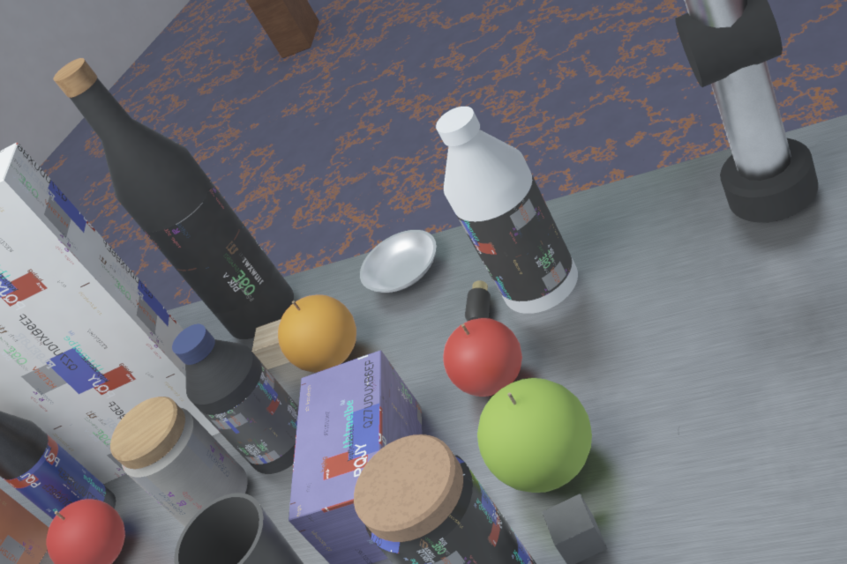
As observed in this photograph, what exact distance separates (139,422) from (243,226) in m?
0.236

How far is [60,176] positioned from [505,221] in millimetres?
3386

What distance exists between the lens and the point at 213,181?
3.192 metres

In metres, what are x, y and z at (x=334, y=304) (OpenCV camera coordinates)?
(-0.077, 0.020, 0.852)

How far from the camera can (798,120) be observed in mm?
2167

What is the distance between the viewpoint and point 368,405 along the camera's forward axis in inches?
28.00

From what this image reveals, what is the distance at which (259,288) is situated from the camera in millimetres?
934

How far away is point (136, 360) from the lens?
816mm

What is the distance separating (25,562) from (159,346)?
0.232 m

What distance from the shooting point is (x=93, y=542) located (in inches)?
31.09

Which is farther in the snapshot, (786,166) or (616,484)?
(786,166)

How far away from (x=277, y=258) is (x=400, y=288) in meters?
1.852

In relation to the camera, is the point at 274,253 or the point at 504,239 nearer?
the point at 504,239

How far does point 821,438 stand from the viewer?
619 millimetres

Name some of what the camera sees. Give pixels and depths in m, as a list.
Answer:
- block (573,530): 0.618 m

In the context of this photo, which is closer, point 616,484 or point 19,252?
point 616,484

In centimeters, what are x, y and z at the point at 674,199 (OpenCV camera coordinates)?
(21.3, -7.0, 83.4)

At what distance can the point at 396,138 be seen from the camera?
2.872m
